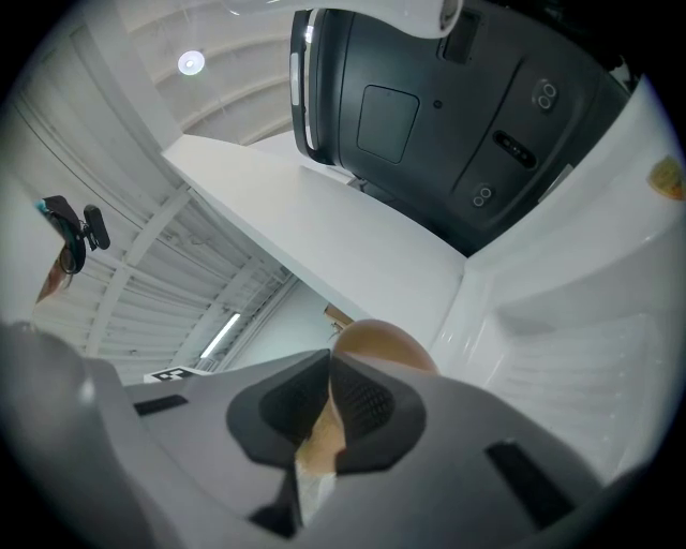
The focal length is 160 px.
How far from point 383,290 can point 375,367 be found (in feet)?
0.72

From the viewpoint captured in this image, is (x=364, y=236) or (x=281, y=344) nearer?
(x=364, y=236)

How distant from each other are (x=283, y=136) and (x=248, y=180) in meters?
2.79

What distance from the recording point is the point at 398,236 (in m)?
0.33

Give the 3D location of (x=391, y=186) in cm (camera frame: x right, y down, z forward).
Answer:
(15.1, -23.1, 38.1)

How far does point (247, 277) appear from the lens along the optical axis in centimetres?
292.2

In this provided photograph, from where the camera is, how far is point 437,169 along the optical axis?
271mm

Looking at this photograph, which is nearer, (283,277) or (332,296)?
(332,296)

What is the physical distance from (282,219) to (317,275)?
164mm

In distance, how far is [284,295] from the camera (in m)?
4.01

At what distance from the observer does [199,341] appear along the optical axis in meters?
2.62

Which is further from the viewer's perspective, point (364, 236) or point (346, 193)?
point (346, 193)

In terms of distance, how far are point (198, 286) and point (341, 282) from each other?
9.372ft

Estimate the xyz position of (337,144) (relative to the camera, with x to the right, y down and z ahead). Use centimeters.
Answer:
(0.9, -35.9, 37.8)

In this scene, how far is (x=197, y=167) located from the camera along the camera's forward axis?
488mm

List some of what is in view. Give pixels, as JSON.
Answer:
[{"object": "bowl", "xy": [378, 344]}]

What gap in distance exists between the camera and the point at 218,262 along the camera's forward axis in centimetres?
224.6

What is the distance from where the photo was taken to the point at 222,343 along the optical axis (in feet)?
11.04
